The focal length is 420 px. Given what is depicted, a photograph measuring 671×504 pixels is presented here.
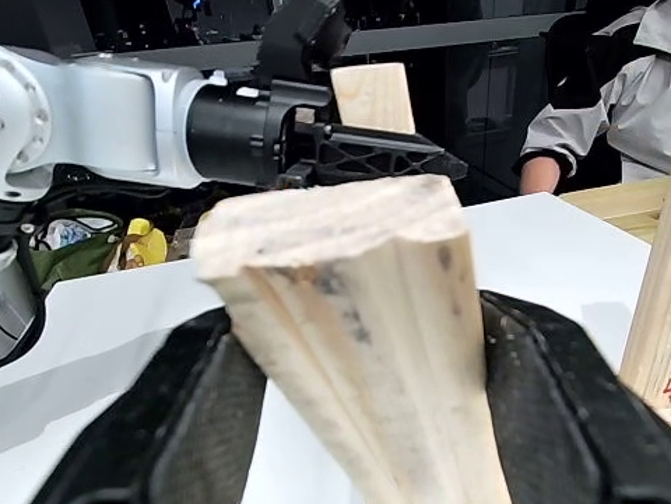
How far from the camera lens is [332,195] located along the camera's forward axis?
78mm

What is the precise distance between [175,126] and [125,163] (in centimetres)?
3.2

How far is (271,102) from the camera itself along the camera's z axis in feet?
0.692

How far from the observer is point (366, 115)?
0.778ft

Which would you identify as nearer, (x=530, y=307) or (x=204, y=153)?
(x=530, y=307)

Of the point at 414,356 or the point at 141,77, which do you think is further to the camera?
the point at 141,77

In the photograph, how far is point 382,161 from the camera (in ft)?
0.703

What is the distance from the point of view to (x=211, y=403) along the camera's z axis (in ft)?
0.215

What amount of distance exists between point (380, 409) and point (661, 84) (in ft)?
3.512

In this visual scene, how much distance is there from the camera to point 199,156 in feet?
0.726

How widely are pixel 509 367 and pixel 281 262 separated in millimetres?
44

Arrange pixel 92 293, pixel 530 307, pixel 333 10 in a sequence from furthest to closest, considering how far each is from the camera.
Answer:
pixel 92 293
pixel 333 10
pixel 530 307

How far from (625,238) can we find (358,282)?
541 mm

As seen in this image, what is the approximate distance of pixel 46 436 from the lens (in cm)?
33.6

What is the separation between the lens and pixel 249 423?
79mm

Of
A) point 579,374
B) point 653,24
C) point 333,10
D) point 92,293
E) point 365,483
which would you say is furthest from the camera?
point 653,24

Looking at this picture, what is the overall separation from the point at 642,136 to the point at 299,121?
3.122ft

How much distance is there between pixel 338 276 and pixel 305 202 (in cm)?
1.6

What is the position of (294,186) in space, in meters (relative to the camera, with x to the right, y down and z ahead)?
(-0.020, -0.032, 0.214)

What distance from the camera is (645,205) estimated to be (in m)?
0.579

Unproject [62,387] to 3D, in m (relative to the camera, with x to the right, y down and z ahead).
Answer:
(-0.234, 0.117, 0.383)

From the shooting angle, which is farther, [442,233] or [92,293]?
[92,293]

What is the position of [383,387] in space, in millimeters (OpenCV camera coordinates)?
(10, 27, 82)
